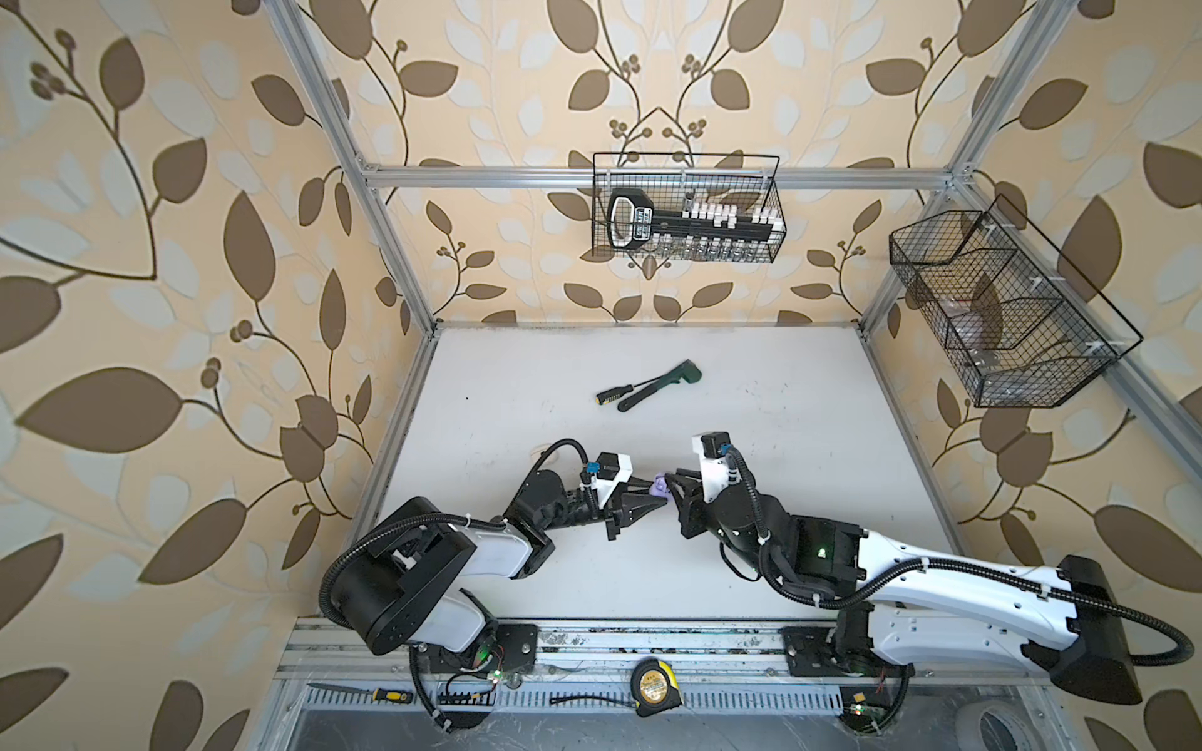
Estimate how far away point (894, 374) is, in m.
1.162
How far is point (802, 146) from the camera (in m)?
0.899
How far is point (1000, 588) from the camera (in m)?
0.442
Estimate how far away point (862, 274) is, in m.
1.127
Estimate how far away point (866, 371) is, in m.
1.139
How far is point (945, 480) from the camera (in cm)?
98.0
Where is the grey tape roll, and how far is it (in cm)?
(978, 729), 65.4 cm
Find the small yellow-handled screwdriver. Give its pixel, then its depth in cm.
(400, 696), 70.0 cm
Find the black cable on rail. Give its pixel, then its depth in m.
(575, 696), 0.716 m
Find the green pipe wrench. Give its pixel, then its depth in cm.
(686, 371), 110.9 cm
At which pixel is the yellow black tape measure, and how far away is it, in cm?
(655, 686), 69.1 cm
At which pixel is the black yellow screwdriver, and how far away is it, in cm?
(606, 397), 105.8 cm
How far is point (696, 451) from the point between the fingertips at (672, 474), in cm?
10.2
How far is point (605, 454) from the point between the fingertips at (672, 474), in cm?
12.0
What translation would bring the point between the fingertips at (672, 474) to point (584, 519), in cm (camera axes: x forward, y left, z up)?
-1.4, 13.5, -6.7
